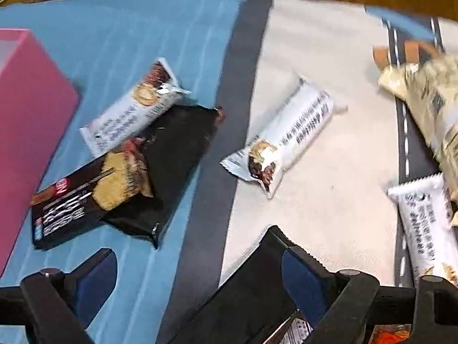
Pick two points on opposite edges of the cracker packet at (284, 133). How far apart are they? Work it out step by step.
Physical size ≈ 9.2 cm
Edges: (245, 180), (322, 89)
Apparent size = sqrt((322 - 245)^2 + (180 - 89)^2) = 119 px
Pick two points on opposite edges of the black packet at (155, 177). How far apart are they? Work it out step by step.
Physical size ≈ 12.0 cm
Edges: (127, 234), (192, 105)
Apparent size = sqrt((192 - 127)^2 + (234 - 105)^2) = 144 px
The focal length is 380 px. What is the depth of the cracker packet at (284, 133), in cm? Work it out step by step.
Depth = focal length * physical size / apparent size = 380 * 9.2 / 119 = 29.4 cm
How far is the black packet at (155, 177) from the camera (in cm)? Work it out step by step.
Depth = focal length * physical size / apparent size = 380 * 12.0 / 144 = 31.7 cm
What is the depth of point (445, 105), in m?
0.218
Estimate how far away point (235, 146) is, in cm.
30.4
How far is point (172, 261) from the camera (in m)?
0.276
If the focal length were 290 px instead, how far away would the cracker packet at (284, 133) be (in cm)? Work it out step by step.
Depth = focal length * physical size / apparent size = 290 * 9.2 / 119 = 22.4 cm
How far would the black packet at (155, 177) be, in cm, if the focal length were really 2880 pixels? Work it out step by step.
Depth = focal length * physical size / apparent size = 2880 * 12.0 / 144 = 240.0 cm
